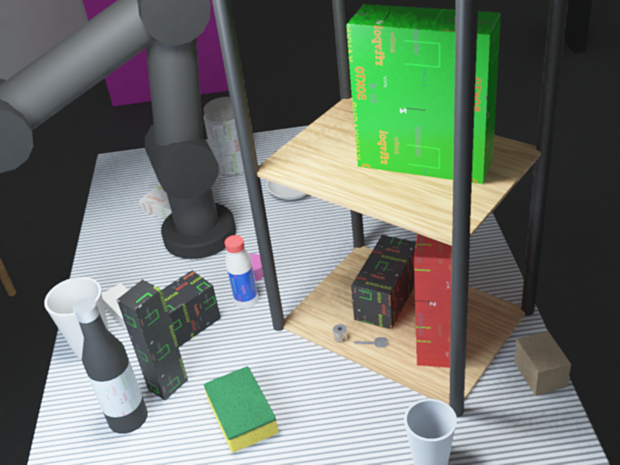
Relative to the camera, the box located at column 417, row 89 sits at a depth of 950 mm.
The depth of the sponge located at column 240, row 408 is 1101 mm.
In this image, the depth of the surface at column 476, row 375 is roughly 1143 mm.
